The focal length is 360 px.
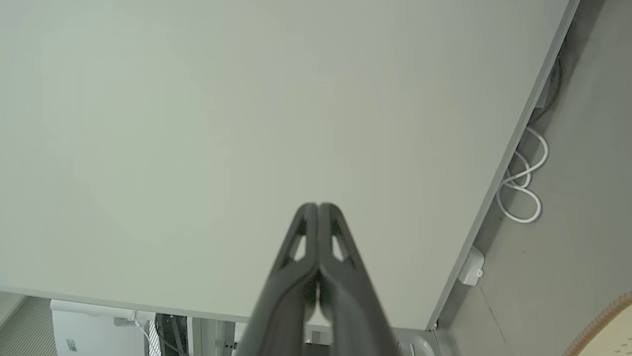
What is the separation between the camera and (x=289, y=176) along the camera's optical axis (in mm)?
770

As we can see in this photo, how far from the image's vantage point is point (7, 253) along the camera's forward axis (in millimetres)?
864

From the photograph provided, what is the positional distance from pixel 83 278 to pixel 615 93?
3.998 feet

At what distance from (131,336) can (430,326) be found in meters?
0.964

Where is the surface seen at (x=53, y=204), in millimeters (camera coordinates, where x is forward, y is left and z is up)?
(800, 596, -60)

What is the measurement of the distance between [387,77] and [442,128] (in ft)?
0.518

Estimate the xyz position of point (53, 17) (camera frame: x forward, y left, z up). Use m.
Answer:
(0.626, 0.460, 0.282)

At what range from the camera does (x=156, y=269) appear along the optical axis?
0.887 metres

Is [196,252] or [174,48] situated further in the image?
[196,252]

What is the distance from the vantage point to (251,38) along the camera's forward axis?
646mm

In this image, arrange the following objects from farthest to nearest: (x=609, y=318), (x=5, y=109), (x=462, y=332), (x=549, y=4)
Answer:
(x=462, y=332), (x=5, y=109), (x=549, y=4), (x=609, y=318)

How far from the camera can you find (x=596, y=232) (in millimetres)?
581

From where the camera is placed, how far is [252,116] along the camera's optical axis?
710mm

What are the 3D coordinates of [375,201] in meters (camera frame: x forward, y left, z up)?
(0.799, -0.131, -0.053)

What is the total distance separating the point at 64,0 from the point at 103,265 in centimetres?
59.6

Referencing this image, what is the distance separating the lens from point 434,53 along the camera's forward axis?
0.657 meters

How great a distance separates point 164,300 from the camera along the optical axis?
937mm

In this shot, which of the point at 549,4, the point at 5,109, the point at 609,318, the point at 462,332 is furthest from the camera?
the point at 462,332

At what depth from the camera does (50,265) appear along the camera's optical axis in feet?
2.890

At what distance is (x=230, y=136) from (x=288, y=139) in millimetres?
117

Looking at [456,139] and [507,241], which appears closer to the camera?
[456,139]

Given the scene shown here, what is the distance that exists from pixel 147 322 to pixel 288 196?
72.9 centimetres

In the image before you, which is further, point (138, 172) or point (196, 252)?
point (196, 252)
